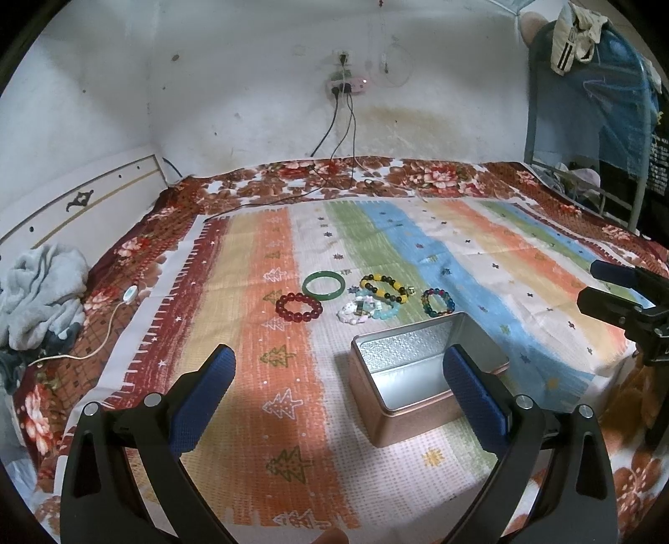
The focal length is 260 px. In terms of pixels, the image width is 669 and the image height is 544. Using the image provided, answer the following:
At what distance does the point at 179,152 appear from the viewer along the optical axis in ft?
3.268

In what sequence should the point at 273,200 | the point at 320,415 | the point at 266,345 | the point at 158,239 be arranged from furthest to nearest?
the point at 273,200, the point at 158,239, the point at 266,345, the point at 320,415

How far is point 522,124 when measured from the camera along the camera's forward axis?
1.101 metres

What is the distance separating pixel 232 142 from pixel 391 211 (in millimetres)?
849

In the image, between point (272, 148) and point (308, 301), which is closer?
point (308, 301)

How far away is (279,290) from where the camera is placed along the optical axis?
43.1 cm

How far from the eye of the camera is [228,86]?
880 millimetres

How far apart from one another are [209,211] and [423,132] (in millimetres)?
1071

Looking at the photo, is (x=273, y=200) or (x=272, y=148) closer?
(x=273, y=200)

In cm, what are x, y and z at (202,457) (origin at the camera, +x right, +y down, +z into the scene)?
(-13.3, 17.6, 17.8)

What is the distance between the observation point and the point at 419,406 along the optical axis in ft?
0.581

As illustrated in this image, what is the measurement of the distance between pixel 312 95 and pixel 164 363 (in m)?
1.191

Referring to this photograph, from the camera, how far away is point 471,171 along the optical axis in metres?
1.069

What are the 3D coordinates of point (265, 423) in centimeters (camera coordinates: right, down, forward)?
(-7.4, 14.8, 22.1)

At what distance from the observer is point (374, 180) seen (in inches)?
40.71

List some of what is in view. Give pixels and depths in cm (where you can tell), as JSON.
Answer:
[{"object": "open metal tin", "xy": [412, 379], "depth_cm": 25.1}, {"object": "corded switch", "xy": [130, 295], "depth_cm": 38.3}, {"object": "striped cloth", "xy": [481, 234], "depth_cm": 62.6}, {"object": "red bead bracelet", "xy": [299, 308]}, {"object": "grey towel", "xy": [40, 289]}, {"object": "green bangle", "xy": [324, 286]}]

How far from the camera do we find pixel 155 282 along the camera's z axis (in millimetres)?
445

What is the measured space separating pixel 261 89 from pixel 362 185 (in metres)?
0.677
